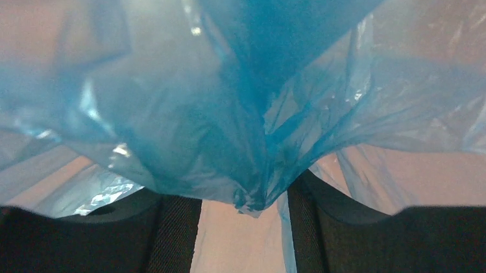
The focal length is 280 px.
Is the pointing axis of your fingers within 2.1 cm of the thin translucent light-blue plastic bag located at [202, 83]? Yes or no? no
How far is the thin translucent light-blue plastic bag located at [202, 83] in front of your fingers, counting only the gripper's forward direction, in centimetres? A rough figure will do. about 3 cm
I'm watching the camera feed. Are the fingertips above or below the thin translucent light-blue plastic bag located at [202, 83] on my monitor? below
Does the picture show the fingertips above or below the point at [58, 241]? above
